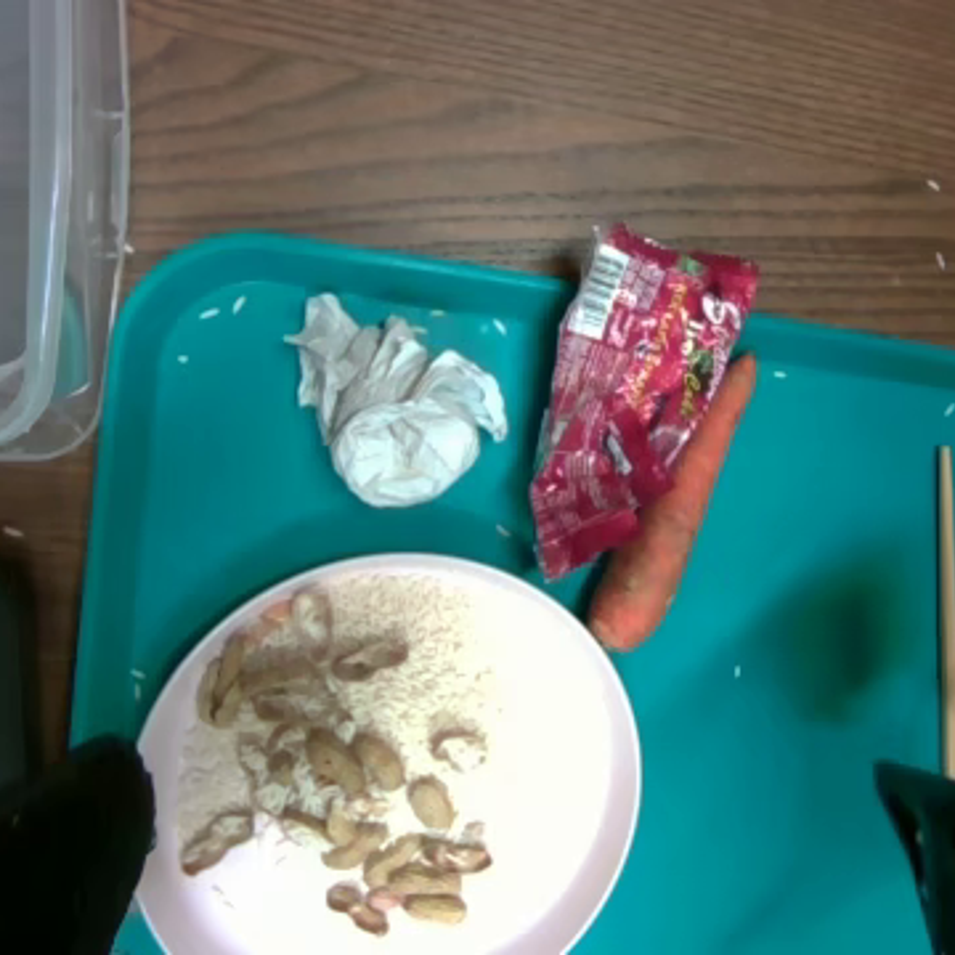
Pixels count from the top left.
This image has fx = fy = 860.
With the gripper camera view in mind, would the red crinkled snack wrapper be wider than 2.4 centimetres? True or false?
true

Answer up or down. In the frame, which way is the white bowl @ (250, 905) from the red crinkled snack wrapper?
down

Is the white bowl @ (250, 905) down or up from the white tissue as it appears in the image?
down

